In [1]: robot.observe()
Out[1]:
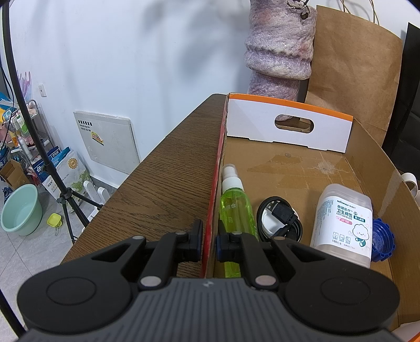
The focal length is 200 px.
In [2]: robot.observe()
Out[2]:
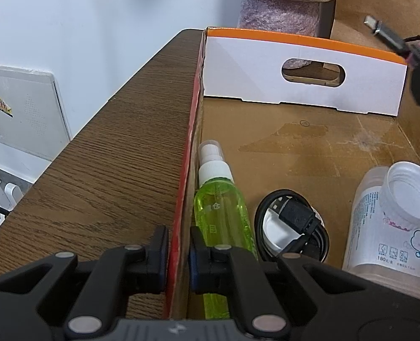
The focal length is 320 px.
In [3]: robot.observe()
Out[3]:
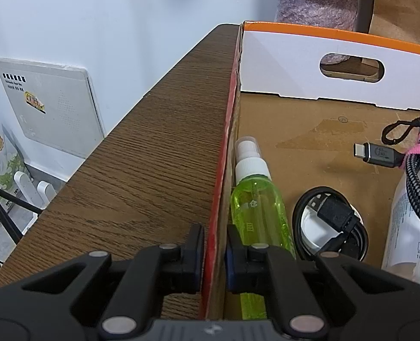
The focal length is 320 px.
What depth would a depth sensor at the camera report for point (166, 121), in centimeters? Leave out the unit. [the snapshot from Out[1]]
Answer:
62.4
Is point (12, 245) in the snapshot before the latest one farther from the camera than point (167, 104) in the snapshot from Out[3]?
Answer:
no
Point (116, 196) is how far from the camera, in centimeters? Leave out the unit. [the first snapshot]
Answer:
22.5
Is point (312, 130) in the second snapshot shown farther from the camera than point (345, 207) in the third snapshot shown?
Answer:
yes
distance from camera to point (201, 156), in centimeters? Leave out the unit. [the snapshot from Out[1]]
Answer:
28.1
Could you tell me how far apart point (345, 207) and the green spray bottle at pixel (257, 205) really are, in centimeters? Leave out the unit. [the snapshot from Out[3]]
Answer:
5.3
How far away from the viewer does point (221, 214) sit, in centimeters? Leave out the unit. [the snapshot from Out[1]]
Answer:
18.3
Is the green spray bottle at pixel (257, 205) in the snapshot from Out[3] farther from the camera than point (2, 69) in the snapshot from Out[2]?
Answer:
no
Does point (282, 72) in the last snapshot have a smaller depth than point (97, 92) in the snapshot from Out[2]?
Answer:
yes
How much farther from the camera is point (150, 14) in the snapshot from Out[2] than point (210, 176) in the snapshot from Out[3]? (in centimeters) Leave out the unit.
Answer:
24.9
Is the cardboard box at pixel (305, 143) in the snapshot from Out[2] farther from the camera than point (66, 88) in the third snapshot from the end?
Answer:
no
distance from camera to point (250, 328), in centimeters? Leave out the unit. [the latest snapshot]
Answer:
5.8
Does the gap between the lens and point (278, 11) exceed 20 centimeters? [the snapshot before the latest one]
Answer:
yes
